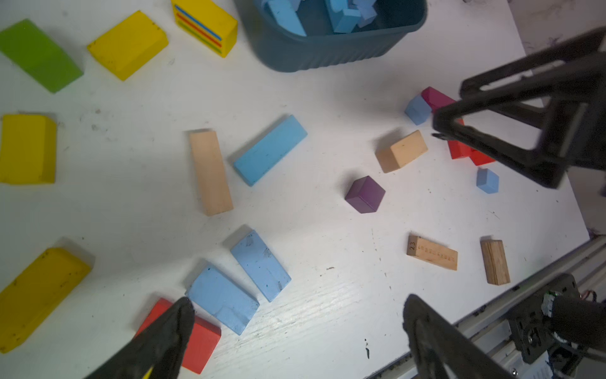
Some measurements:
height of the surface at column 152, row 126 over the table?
Relative to the table, the height of the surface at column 152, row 126 is 0 mm.
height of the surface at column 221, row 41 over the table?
Relative to the table, the height of the surface at column 221, row 41 is 22 mm.
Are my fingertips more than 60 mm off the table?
Yes
